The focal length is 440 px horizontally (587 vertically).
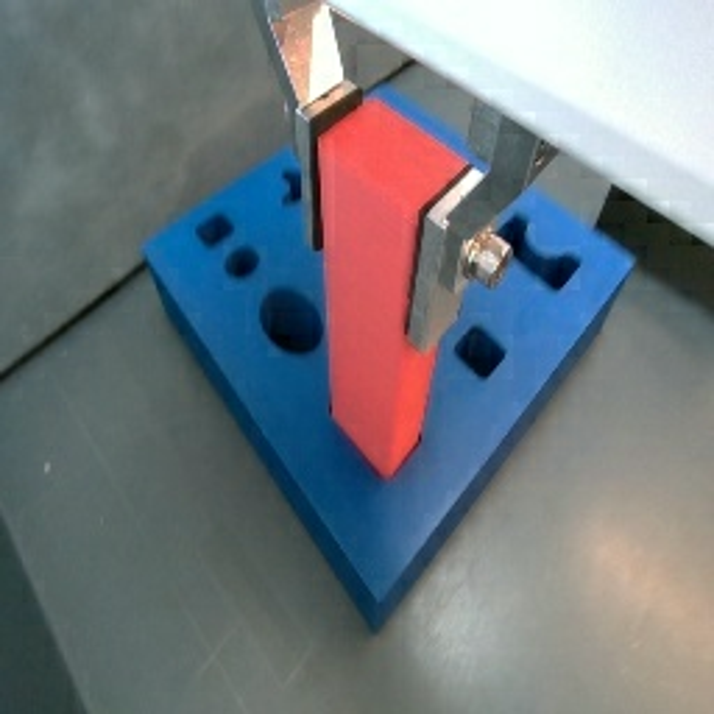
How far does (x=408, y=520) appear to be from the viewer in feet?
0.669

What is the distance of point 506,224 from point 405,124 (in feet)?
0.649

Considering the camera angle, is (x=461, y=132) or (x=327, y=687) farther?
(x=461, y=132)

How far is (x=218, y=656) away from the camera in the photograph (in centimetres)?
22.4

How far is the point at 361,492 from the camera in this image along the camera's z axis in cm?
21.0

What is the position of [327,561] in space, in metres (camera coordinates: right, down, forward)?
(-0.011, 0.083, 0.239)

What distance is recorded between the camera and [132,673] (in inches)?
8.69

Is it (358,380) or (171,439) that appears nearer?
(358,380)

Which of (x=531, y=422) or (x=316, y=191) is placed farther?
(x=531, y=422)

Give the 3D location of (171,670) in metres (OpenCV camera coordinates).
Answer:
(-0.090, 0.119, 0.221)

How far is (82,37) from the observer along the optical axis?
1.063 feet

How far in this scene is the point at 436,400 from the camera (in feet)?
0.767

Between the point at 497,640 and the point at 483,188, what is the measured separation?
187 mm

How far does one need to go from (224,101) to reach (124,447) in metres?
0.240

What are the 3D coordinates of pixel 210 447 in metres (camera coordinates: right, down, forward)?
(-0.088, 0.042, 0.279)

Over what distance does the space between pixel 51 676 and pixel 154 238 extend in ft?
0.644

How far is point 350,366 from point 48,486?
0.699 feet

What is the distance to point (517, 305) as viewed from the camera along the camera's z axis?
26.3cm

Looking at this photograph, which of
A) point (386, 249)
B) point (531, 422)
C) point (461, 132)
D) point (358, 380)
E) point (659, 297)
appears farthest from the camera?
point (461, 132)

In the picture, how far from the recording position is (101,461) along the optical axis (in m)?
0.276

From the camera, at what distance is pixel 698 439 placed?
0.276 m

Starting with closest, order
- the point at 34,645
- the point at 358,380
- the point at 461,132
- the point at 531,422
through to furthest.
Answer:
the point at 358,380
the point at 34,645
the point at 531,422
the point at 461,132

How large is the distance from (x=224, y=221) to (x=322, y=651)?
0.217 metres
